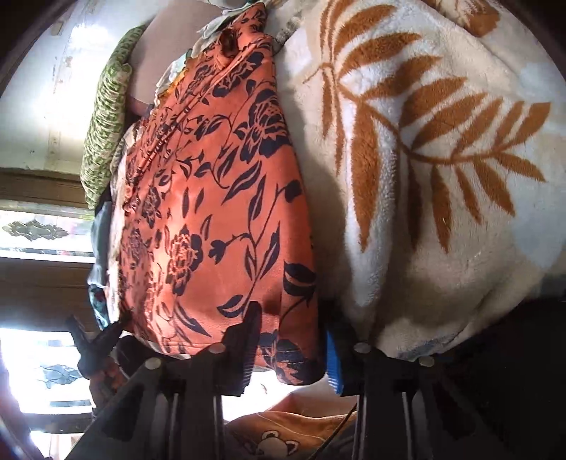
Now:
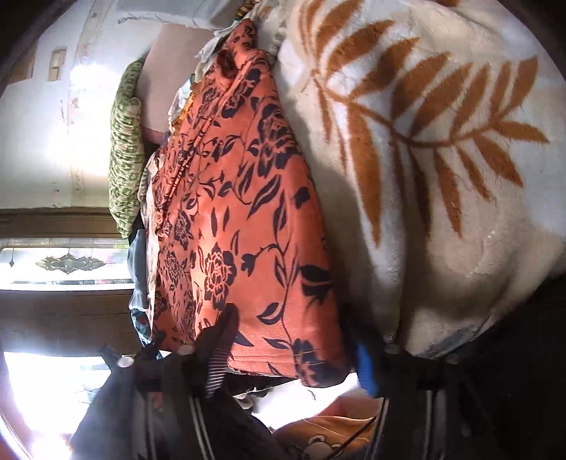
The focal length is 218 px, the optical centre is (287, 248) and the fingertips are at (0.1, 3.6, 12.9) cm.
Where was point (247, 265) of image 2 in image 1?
[215, 252]
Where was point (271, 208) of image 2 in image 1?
[248, 195]
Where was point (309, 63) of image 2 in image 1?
[323, 55]
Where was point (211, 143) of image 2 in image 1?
[195, 120]
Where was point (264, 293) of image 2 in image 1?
[230, 283]
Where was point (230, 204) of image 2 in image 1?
[206, 186]
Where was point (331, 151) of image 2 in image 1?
[326, 147]
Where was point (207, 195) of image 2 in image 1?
[182, 173]
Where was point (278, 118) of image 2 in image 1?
[273, 104]
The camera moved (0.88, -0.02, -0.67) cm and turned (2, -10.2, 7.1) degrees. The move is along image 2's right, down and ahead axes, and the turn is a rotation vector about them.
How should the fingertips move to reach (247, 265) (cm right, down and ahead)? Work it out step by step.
Same point in image 1: (215, 252)
Lens distortion: too large to triangulate
Estimated depth: about 18.1 cm
Right of the camera = (x - centre x) * depth / focal length = (247 - 287) * 18.1 / 218 = -3.3 cm
Down from the camera = (y - centre y) * depth / focal length = (265 - 248) * 18.1 / 218 = 1.4 cm
From the fingertips = (right, down, depth) - fingertips = (-3.3, 1.4, 18.1) - (0.1, 3.6, 12.9) = (-3.4, -2.2, 5.2) cm
Between the fingers? no
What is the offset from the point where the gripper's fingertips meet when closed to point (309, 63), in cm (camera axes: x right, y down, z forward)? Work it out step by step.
Same point in image 1: (323, 55)
Lens distortion: too large to triangulate
Estimated depth: about 11.4 cm
Right of the camera: about 1.6 cm
Down from the camera: about -13.4 cm
From the fingertips = (right, down, depth) - fingertips = (1.6, -13.4, 11.4) - (0.1, 3.6, 12.9) = (1.5, -17.0, -1.5) cm
Between the fingers? no
